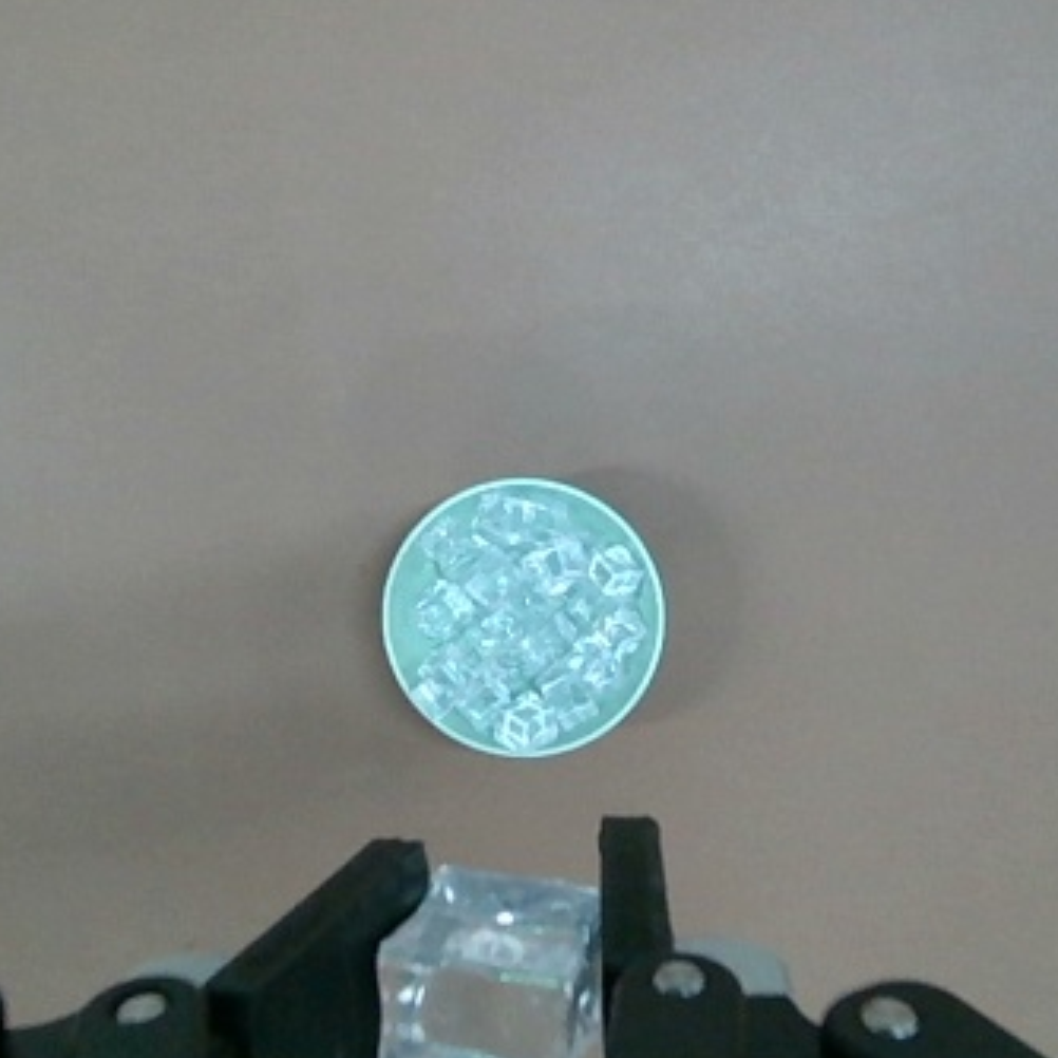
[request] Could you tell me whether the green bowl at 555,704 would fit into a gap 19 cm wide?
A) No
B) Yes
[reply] B
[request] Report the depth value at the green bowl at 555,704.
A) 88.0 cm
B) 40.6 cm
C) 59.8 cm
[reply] C
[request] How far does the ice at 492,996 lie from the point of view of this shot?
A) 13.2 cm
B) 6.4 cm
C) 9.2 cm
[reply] A
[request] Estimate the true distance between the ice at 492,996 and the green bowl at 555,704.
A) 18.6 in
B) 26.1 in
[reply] A
